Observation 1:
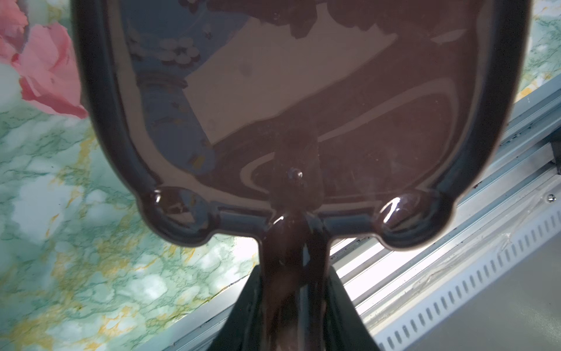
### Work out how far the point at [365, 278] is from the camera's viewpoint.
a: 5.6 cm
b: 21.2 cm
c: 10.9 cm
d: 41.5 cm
b

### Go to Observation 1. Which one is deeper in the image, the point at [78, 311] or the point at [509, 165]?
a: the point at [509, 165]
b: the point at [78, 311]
a

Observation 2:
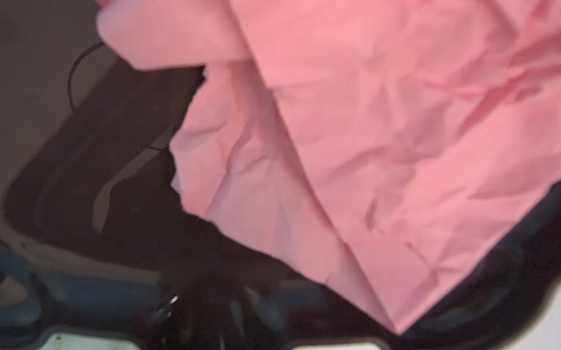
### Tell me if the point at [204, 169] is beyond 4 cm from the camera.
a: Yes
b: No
a

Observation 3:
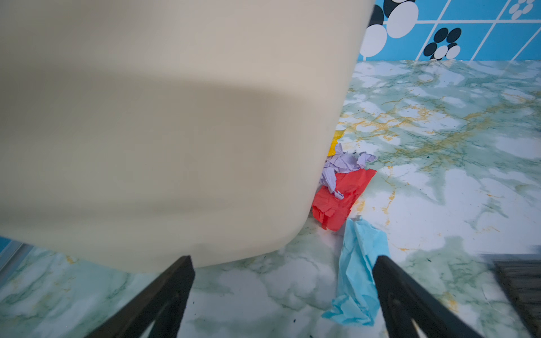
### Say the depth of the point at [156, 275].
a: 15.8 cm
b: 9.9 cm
a

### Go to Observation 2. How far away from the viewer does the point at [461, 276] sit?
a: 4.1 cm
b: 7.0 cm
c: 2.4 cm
b

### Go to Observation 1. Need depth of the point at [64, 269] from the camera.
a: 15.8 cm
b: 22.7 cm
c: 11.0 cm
a

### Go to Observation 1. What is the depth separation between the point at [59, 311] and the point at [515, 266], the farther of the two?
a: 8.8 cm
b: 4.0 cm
a

